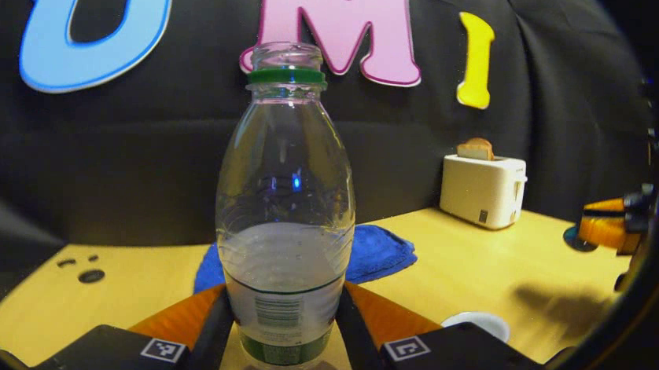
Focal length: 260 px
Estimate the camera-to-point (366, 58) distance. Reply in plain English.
I'd estimate 38.8 cm.
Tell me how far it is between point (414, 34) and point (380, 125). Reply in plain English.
I'd say 24.5 cm.
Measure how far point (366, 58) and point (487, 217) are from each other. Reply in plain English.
Just about 45.9 cm.
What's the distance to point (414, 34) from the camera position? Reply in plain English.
Roughly 42.0 cm.
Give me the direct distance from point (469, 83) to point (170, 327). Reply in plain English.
I'd say 72.5 cm.
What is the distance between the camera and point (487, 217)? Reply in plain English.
I'd estimate 49.5 cm.
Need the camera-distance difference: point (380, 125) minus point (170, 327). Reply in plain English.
By about 38.0 cm.
